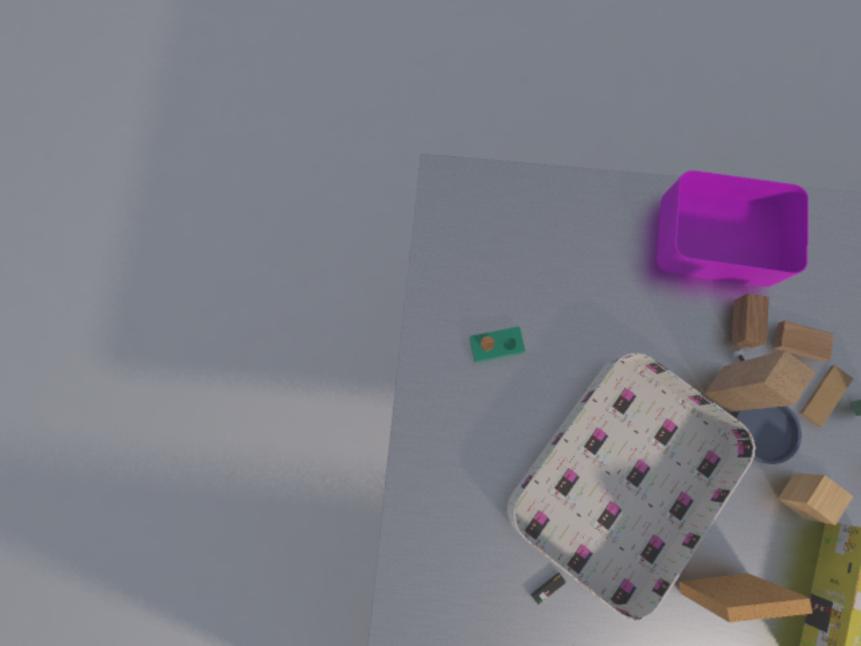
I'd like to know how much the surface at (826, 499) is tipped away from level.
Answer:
0 degrees
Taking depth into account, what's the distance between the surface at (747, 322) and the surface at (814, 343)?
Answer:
4.9 inches
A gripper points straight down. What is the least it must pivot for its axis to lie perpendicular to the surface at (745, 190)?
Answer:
90 degrees
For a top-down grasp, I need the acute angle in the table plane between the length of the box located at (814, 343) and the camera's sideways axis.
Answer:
16 degrees
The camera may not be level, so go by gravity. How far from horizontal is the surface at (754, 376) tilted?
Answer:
90 degrees
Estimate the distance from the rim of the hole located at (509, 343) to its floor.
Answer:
0.3 inches
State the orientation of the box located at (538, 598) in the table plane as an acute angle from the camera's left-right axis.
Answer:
36 degrees
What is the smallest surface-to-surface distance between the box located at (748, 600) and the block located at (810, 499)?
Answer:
4.8 inches
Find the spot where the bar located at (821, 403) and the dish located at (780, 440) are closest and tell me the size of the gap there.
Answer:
0.7 inches
